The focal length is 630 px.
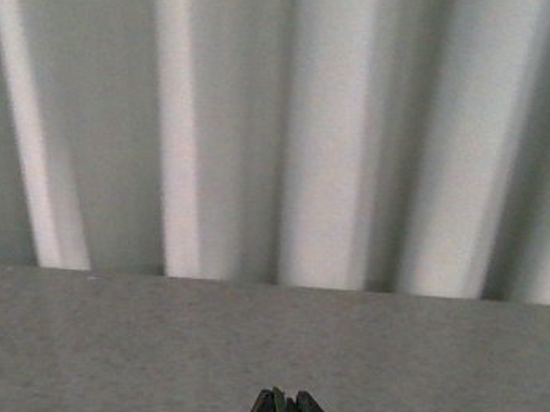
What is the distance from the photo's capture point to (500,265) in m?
0.59

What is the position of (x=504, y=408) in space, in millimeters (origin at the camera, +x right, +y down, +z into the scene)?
(162, 143, 448)

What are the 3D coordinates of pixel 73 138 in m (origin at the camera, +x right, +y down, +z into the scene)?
(-0.170, -0.057, 0.528)

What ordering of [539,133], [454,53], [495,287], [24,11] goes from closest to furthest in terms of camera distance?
[24,11] → [454,53] → [539,133] → [495,287]

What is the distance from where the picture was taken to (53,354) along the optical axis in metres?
0.47

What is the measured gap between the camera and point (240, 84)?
516 mm

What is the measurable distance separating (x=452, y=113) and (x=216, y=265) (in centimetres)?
23.8

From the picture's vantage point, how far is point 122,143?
55.5 centimetres

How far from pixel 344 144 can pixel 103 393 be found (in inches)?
10.36

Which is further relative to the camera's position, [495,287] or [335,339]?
[495,287]

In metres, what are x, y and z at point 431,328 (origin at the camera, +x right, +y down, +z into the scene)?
(0.130, 0.103, 0.531)

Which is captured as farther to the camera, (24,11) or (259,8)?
(259,8)

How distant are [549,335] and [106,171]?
0.40 m

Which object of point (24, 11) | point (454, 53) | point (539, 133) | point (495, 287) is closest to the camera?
point (24, 11)

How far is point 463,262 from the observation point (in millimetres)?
559

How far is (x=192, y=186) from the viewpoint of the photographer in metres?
0.53

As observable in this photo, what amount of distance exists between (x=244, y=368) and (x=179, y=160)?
0.581 ft

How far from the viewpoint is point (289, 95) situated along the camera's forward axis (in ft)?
1.72

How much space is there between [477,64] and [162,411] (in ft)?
1.10

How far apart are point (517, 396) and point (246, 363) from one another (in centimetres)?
19.8

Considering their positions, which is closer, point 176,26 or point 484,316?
point 176,26

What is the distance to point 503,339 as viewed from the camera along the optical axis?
0.52 m

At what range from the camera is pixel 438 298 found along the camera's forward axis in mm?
573
